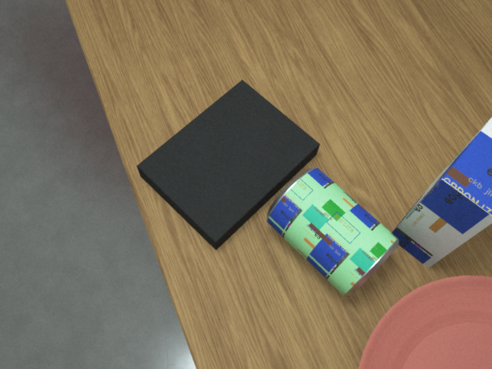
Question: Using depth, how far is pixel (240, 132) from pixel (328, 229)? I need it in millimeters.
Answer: roughly 153 mm

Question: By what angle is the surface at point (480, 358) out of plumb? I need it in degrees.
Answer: roughly 90 deg

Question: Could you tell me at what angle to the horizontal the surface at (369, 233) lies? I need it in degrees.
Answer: roughly 14 deg

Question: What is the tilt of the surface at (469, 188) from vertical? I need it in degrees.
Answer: roughly 90 deg

